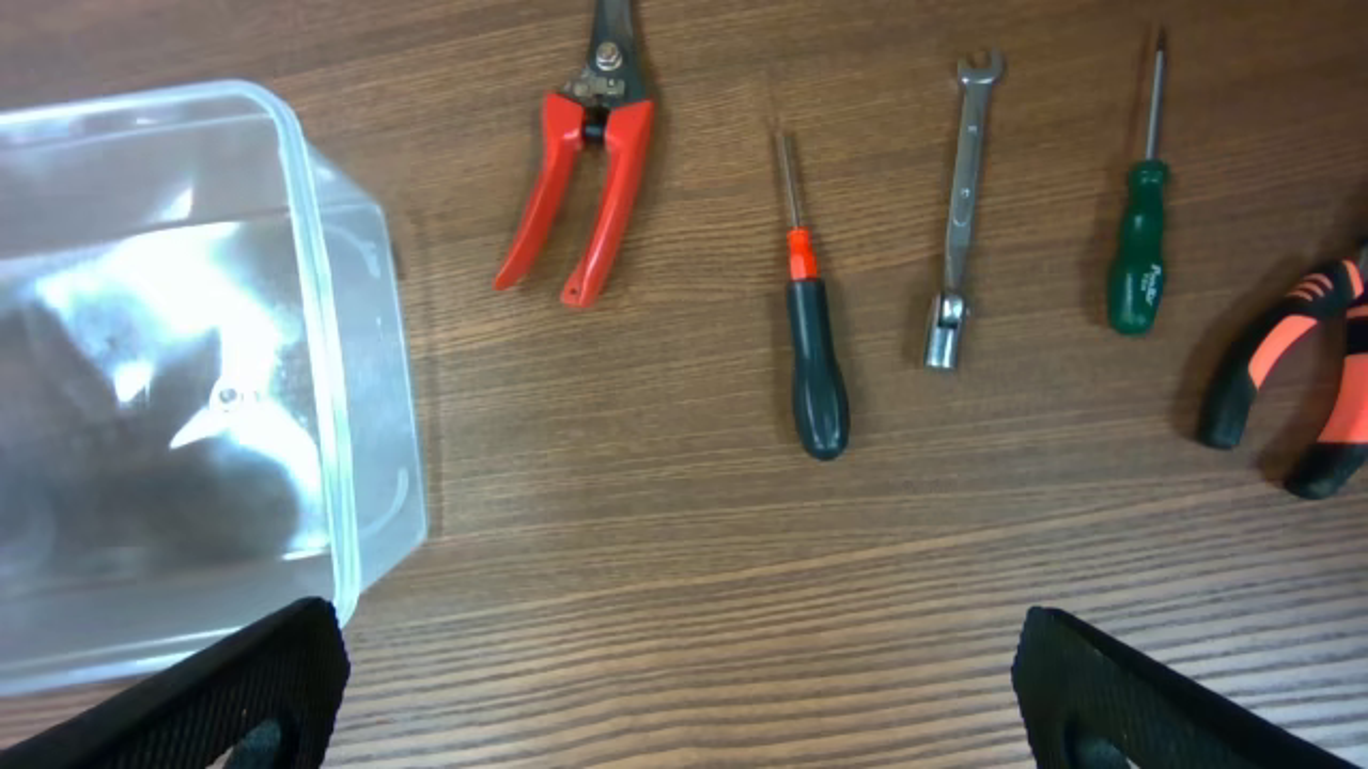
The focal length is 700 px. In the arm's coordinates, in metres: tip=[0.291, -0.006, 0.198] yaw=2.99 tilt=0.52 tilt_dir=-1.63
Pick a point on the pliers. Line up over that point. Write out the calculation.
Pliers: at (601, 110)
Where the gripper would land: (707, 506)
Error right in the picture: about -0.048 m
Error up in the picture: about 0.180 m
Picture right, in the arm's axes = (cos(yaw), sin(yaw)) = (cos(2.99), sin(2.99)) = (-0.989, 0.151)
Picture up, in the arm's axes = (-sin(yaw), cos(yaw)) = (-0.151, -0.989)
Move = error right * picture right + error up * picture up = -0.048 * (-0.989, 0.151) + 0.180 * (-0.151, -0.989) = (0.020, -0.185) m
Target = tip + move = (0.291, -0.006) + (0.020, -0.185) = (0.311, -0.191) m
Distance to move = sqrt(0.020^2 + (-0.185)^2) = 0.186 m
Lined up before moving (within 0.02 m)? 0.186 >= 0.02, so no
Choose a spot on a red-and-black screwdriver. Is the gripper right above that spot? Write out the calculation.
Red-and-black screwdriver: at (819, 387)
Where the gripper would land: (707, 506)
Error right in the picture: about 0.047 m
Error up in the picture: about 0.051 m
Picture right, in the arm's axes = (cos(yaw), sin(yaw)) = (cos(2.99), sin(2.99)) = (-0.989, 0.151)
Picture up, in the arm's axes = (-sin(yaw), cos(yaw)) = (-0.151, -0.989)
Move = error right * picture right + error up * picture up = 0.047 * (-0.989, 0.151) + 0.051 * (-0.151, -0.989) = (-0.054, -0.043) m
Target = tip + move = (0.291, -0.006) + (-0.054, -0.043) = (0.237, -0.049) m
Distance to move = sqrt((-0.054)^2 + (-0.043)^2) = 0.069 m
Lined up (within 0.02 m)? 0.069 >= 0.02, so no
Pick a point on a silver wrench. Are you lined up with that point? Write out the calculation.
Silver wrench: at (975, 75)
Where the gripper would land: (707, 506)
Error right in the picture: about 0.121 m
Error up in the picture: about 0.193 m
Picture right, in the arm's axes = (cos(yaw), sin(yaw)) = (cos(2.99), sin(2.99)) = (-0.989, 0.151)
Picture up, in the arm's axes = (-sin(yaw), cos(yaw)) = (-0.151, -0.989)
Move = error right * picture right + error up * picture up = 0.121 * (-0.989, 0.151) + 0.193 * (-0.151, -0.989) = (-0.149, -0.173) m
Target = tip + move = (0.291, -0.006) + (-0.149, -0.173) = (0.142, -0.179) m
Distance to move = sqrt((-0.149)^2 + (-0.173)^2) = 0.228 m
Lined up (within 0.02 m)? 0.228 >= 0.02, so no
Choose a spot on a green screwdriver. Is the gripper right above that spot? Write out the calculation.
Green screwdriver: at (1138, 268)
Where the gripper would land: (707, 506)
Error right in the picture: about 0.178 m
Error up in the picture: about 0.100 m
Picture right, in the arm's axes = (cos(yaw), sin(yaw)) = (cos(2.99), sin(2.99)) = (-0.989, 0.151)
Picture up, in the arm's axes = (-sin(yaw), cos(yaw)) = (-0.151, -0.989)
Move = error right * picture right + error up * picture up = 0.178 * (-0.989, 0.151) + 0.100 * (-0.151, -0.989) = (-0.191, -0.072) m
Target = tip + move = (0.291, -0.006) + (-0.191, -0.072) = (0.100, -0.078) m
Distance to move = sqrt((-0.191)^2 + (-0.072)^2) = 0.204 m
Lined up (within 0.02 m)? 0.204 >= 0.02, so no
